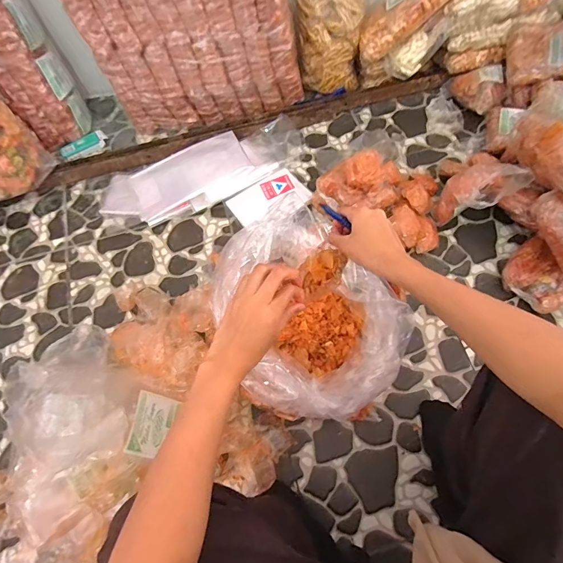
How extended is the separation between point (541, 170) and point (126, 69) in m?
0.916

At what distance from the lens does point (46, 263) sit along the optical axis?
92.1 centimetres

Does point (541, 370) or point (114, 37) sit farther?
point (114, 37)

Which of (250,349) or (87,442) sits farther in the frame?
(87,442)

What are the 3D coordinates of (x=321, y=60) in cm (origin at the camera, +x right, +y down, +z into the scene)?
(10.4, -54.3, 97.2)

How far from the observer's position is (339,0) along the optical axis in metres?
0.893

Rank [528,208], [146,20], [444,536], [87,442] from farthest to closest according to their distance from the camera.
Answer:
[146,20], [528,208], [87,442], [444,536]

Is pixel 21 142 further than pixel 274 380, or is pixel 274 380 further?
pixel 21 142

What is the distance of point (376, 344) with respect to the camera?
0.700 metres

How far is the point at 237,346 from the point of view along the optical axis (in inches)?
15.34

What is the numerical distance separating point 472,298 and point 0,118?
40.18 inches

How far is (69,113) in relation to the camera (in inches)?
39.65

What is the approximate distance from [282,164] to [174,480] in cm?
80.0

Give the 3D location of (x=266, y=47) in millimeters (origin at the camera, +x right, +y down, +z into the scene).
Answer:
(-31, -533, 910)

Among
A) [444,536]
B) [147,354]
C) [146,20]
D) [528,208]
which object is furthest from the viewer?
[146,20]

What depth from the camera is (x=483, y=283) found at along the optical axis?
30.25 inches

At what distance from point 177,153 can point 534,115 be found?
31.14 inches

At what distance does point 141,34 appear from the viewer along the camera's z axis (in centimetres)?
86.3

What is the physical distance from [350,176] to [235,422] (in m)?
0.555

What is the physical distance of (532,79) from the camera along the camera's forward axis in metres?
0.873

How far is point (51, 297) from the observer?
88.3 cm

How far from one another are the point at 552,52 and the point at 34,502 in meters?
1.372

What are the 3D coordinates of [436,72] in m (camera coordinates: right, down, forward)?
(0.422, -0.562, 1.039)
